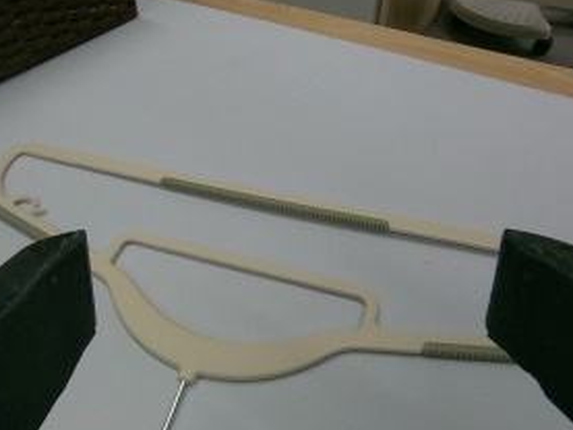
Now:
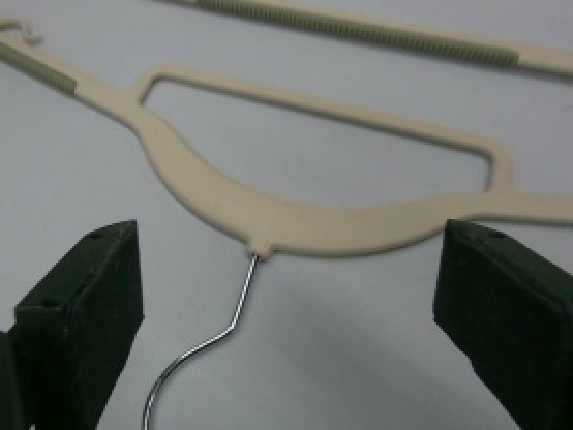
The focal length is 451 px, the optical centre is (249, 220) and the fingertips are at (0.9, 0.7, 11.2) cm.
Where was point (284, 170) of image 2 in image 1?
[213, 313]
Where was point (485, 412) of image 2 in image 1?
out of view
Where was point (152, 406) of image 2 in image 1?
out of view
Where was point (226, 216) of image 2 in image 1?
[165, 349]
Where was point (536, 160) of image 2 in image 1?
[398, 303]
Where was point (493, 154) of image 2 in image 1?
[365, 299]
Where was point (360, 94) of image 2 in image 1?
[275, 254]
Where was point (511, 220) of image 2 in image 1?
[375, 351]
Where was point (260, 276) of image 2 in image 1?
[186, 396]
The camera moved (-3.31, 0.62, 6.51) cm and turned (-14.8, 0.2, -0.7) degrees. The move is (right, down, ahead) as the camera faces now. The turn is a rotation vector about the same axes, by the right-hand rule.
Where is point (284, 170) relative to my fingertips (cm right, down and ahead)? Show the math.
Match in image 1: (213, 313)
Lens distortion: small
Without the rotation = (213, 313) rotated by (14.8, -0.2, 0.7) degrees = (212, 195)
Parallax in x = 212 - 284 = -72 px
Pixels from centre = 212 - 249 = -37 px
Depth = (focal length * move right - pixels from centre * move ahead) / parallax = (451 * (-3.31) - (-37) * 6.51) / (-72) = (-1492.81 - (-240.87)) / (-72) = -1251.94 / (-72) = 17.4 cm
Right of the camera = (x - centre x) * depth / focal length = (284 - 249) * 17.4 / 451 = 1.4 cm
Down from the camera = (y - centre y) * depth / focal length = (170 - 220) * 17.4 / 451 = -1.9 cm
From the fingertips = (right, down, depth) - fingertips = (1.4, -1.9, 17.4) - (0.9, 0.7, 11.2) = (0.5, -2.6, 6.2) cm
Would the fingertips close on that exact spot? no
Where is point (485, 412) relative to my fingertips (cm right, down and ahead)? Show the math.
Match in image 1: out of view, so can't triangulate
Depth by eye ≈ 12.7 cm
Right of the camera = (x - centre x) * depth / focal length = (485 - 249) * 12.7 / 451 = 6.6 cm
Down from the camera = (y - centre y) * depth / focal length = (412 - 220) * 12.7 / 451 = 5.4 cm
From the fingertips = (right, down, depth) - fingertips = (6.6, 5.4, 12.7) - (0.9, 0.7, 11.2) = (5.7, 4.7, 1.5) cm
Would the fingertips close on that exact spot? no
